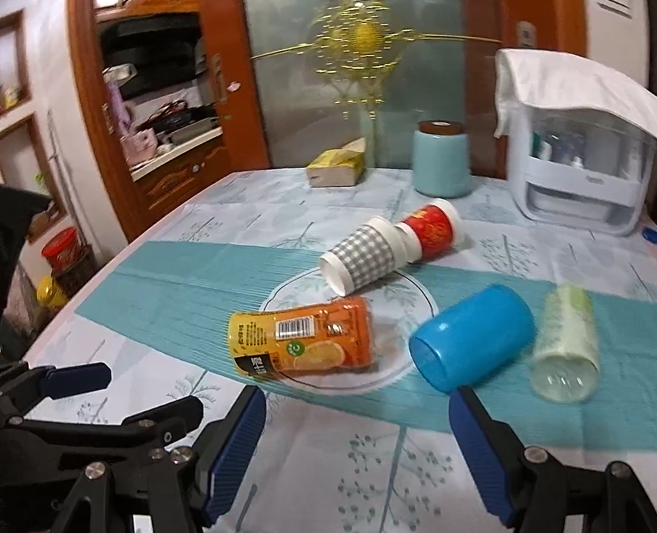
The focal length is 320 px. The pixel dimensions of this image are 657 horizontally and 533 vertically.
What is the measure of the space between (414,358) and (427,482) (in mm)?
113

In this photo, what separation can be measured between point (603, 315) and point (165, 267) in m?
0.666

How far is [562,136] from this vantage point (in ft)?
1.253

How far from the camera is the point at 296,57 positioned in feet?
2.267

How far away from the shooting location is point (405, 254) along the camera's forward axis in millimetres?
371

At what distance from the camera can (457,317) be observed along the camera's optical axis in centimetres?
25.2

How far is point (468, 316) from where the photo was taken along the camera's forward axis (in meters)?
0.249

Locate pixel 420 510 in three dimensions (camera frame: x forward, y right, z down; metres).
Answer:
(0.174, 0.063, 0.173)

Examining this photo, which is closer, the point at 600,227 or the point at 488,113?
the point at 600,227

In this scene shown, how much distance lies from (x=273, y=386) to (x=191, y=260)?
31.5cm

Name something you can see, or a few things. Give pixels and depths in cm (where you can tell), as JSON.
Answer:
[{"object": "grey checked paper cup", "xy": [364, 259], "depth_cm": 35.5}, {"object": "teal canister", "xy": [440, 162], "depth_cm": 53.4}, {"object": "red cup", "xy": [433, 230], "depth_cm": 39.0}, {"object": "pale green glass", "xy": [566, 345]}, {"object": "orange juice cup", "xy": [301, 340], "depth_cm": 26.4}, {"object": "blue plastic cup", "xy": [472, 336], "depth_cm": 23.7}]

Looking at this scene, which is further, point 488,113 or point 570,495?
point 488,113

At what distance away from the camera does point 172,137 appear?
152.8 cm

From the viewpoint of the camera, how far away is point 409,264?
41.7cm

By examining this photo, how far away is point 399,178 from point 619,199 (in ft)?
1.508

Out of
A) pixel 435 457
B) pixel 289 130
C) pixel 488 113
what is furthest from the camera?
pixel 289 130

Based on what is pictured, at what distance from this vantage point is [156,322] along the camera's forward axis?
15.56 inches

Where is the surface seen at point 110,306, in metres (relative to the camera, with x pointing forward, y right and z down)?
(0.450, -0.370, 0.054)
